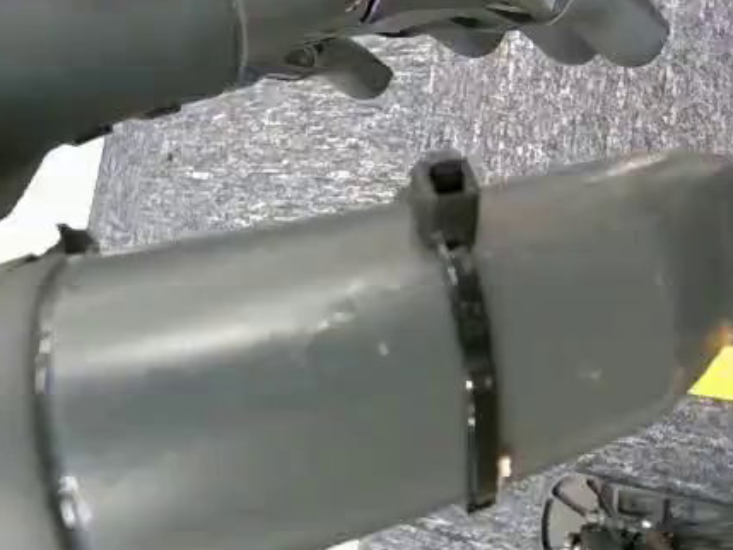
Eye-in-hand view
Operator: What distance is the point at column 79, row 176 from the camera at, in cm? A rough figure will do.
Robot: Around 117 centimeters.
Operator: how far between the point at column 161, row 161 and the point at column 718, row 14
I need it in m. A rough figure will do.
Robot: Approximately 0.76 meters.
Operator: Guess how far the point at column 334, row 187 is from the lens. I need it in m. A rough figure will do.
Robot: 0.86 meters, roughly.
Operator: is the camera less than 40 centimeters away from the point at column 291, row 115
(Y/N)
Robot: N
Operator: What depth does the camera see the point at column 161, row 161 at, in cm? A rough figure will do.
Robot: 107 centimeters.
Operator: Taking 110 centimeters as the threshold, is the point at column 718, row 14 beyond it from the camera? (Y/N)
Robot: N
